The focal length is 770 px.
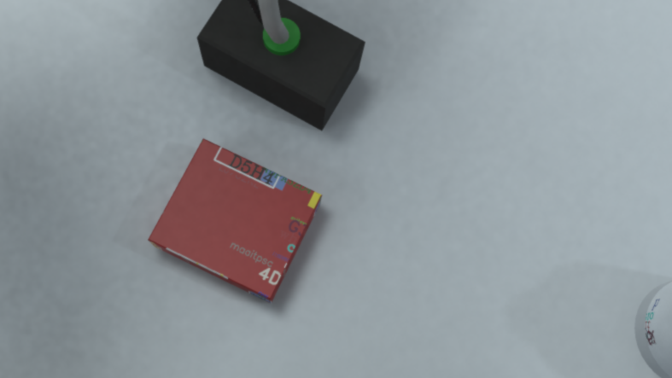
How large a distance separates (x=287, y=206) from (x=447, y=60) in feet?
0.518

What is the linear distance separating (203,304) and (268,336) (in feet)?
0.150

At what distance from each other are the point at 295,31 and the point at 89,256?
19.2 cm

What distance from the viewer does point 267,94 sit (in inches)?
19.85

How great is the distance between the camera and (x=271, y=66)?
1.551 feet

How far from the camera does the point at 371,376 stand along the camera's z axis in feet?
1.580

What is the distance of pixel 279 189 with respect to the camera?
479 mm

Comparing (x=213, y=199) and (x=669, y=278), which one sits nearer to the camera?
(x=213, y=199)

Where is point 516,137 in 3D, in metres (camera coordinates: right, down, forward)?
(0.122, -0.035, 0.525)

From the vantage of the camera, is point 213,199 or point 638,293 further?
point 638,293

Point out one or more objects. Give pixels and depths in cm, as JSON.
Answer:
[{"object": "box", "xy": [236, 220], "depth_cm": 47.2}]

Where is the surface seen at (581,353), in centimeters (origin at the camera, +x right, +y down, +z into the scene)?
(15.5, 10.5, 49.4)

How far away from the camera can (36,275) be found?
48.2cm

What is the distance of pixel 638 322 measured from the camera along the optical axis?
19.53 inches

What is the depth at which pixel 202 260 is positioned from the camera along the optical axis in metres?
0.465

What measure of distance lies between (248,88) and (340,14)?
86 millimetres

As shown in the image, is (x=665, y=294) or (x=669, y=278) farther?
(x=669, y=278)

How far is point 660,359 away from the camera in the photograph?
0.474m
